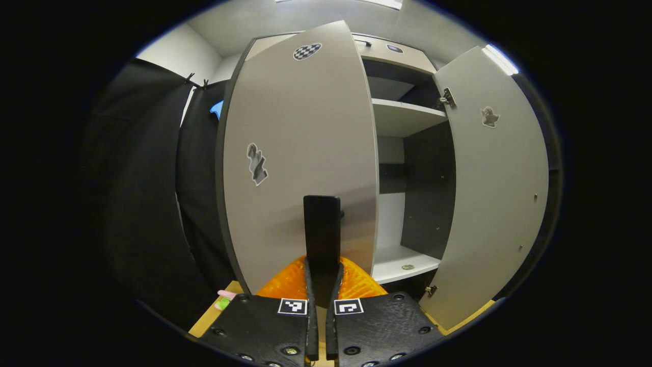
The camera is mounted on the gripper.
> Identify the one closer to the camera: the spot at pixel (437, 279) or the spot at pixel (219, 235). Tell me briefly.
The spot at pixel (437, 279), I think.
> how far is the spot at pixel (240, 277) from the spot at pixel (360, 278) in real life
In inches, please. Tell me briefly.
approx 9.1 inches
> Say which is nearer to the lens: the spot at pixel (240, 277) or the spot at pixel (360, 278). Tell me briefly.
The spot at pixel (360, 278) is the nearer one.
> How far away does the spot at pixel (276, 115) sit from the point where this was shot, in inches? Tell me briefly.
I'd say 7.8 inches.
> How far is it from the spot at pixel (276, 115) over to the spot at pixel (219, 235), in inches? Tell me briefly.
approx 29.9 inches
> How much is the distance from the spot at pixel (376, 297) to the spot at pixel (437, 279), in inches? Tell me briefly.
Looks like 15.0 inches.
> Let me know the depth of the spot at pixel (376, 297). In inches, please. Tell me briefly.
Roughly 2.6 inches.
